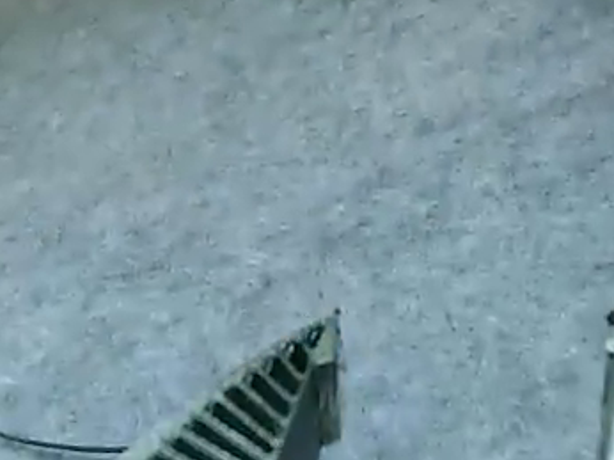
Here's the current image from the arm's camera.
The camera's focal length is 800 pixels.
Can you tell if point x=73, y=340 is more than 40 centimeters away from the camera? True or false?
false
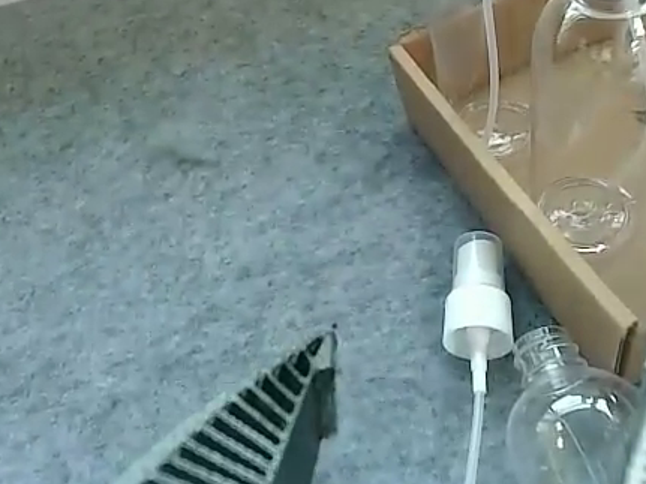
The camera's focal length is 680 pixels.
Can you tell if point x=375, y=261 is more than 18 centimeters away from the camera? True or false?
true
